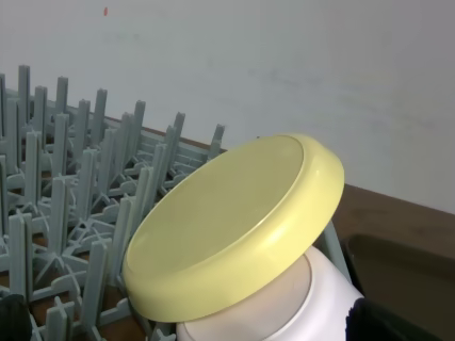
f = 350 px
- What's the approach-axis offset to the yellow plate at (241, 218) from the fingertips (cm)?
- ~10.5 cm
- Relative to the gripper, how far over to the left or right is the yellow plate at (241, 218) (cm)?
- 3.1 cm to the right
